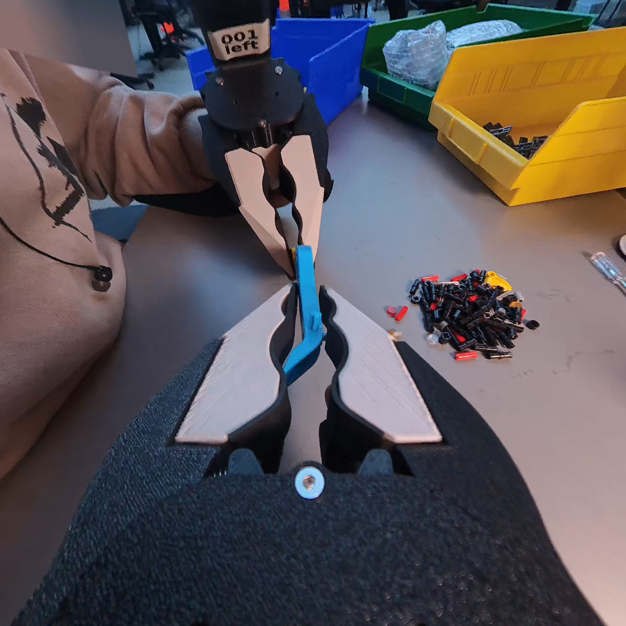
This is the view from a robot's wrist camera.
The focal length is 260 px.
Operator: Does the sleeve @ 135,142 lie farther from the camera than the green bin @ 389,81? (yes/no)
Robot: no
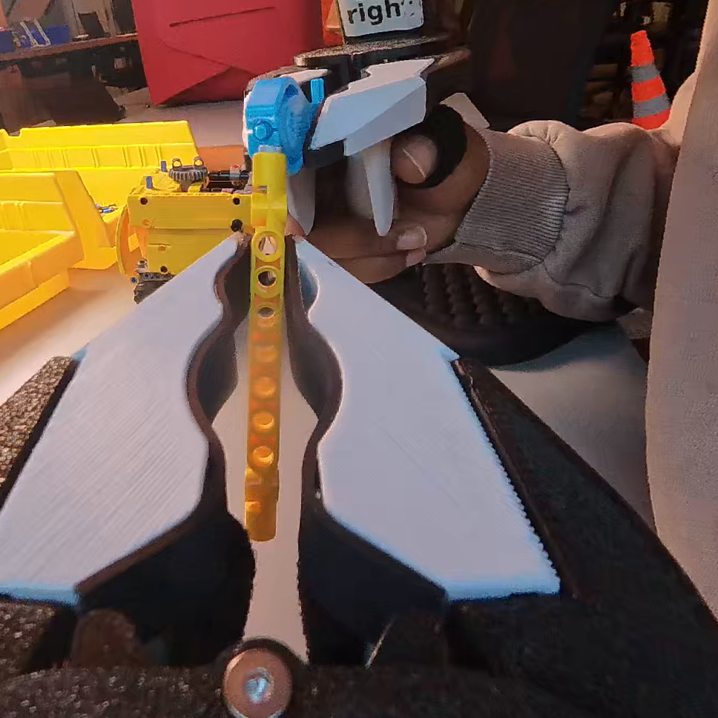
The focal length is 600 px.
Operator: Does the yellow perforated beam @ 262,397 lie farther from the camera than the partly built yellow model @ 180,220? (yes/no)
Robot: no
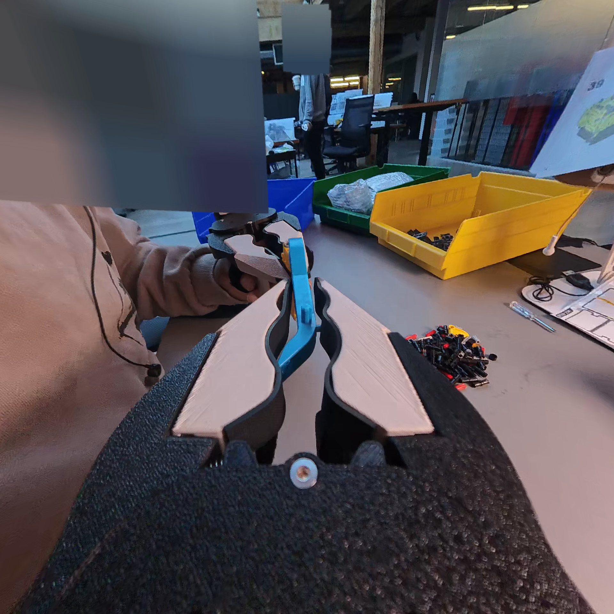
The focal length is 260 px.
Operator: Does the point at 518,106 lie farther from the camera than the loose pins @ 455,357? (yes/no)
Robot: yes
